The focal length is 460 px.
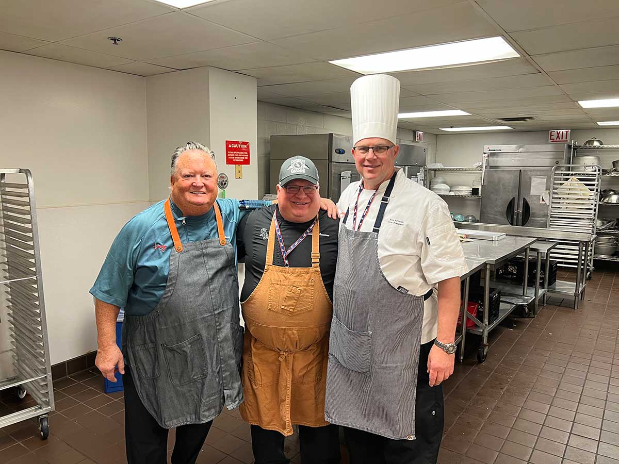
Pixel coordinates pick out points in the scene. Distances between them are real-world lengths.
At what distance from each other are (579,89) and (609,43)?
1535mm

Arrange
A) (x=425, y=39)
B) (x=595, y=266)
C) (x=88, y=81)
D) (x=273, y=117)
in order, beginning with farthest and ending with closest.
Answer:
(x=595, y=266) > (x=273, y=117) > (x=88, y=81) > (x=425, y=39)

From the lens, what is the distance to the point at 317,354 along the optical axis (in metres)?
1.95

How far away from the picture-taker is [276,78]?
360 centimetres

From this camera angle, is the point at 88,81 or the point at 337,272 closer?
the point at 337,272

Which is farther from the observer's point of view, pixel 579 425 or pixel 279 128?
pixel 279 128

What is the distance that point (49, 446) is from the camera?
8.18ft

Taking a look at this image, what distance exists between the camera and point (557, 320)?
15.6 ft

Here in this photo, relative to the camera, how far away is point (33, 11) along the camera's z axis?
2.06 meters

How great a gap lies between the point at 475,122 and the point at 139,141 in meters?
4.87

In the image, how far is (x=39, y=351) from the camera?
8.57ft

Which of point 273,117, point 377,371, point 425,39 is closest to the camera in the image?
point 377,371

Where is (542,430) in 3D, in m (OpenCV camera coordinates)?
(1.38, 1.17, 2.71)

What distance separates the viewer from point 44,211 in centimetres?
306

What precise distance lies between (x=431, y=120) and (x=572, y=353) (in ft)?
12.3

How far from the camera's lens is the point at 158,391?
1.78 m

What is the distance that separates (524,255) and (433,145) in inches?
186

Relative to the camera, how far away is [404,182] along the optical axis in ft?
5.95

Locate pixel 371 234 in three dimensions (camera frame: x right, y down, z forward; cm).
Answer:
(24, 1, 174)

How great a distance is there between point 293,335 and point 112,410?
170 cm

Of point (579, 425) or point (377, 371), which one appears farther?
point (579, 425)

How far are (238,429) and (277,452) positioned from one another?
0.71 meters

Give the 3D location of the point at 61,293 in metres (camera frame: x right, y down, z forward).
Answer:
(-1.74, 0.43, 3.22)
